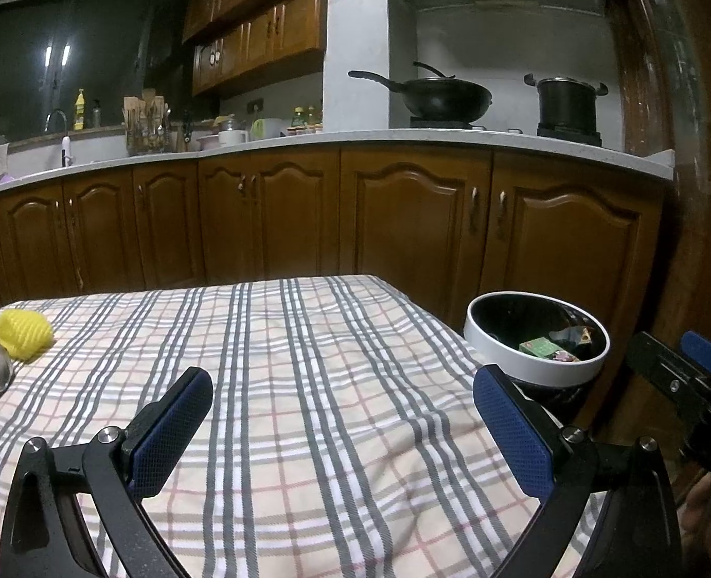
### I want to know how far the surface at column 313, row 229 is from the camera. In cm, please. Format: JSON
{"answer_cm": 102.8}

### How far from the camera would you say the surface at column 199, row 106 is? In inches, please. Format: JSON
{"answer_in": 72.9}

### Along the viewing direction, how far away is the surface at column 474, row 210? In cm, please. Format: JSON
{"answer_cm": 71.5}

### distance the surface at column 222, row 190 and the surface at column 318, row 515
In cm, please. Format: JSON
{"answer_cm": 137.9}

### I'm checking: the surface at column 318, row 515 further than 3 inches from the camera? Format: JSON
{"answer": true}

